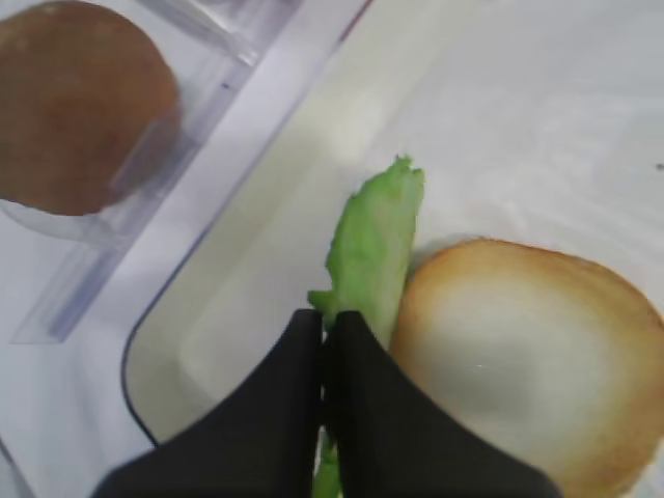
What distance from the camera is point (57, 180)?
226 millimetres

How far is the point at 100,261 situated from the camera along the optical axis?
27.9 cm

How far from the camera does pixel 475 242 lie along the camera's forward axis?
0.602 ft

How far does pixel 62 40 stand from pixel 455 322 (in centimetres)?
18.8

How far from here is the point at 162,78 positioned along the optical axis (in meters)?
0.240

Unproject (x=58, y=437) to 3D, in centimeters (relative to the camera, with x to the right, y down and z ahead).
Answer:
(-14.7, 10.9, 27.3)

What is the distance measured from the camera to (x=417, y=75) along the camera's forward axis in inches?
8.65

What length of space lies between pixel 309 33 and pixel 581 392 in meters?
0.196

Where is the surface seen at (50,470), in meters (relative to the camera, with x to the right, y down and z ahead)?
(-0.151, 0.126, 0.271)

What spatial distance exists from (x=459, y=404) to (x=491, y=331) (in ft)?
0.091

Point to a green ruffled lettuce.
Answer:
(374, 244)

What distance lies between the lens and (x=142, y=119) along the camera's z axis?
23.9cm

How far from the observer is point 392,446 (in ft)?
0.211

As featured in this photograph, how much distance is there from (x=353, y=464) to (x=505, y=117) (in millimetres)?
161

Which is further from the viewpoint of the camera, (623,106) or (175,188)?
(175,188)

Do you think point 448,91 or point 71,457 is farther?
point 71,457

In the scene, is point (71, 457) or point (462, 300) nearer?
point (462, 300)

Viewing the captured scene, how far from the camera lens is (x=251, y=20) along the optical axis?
0.871ft
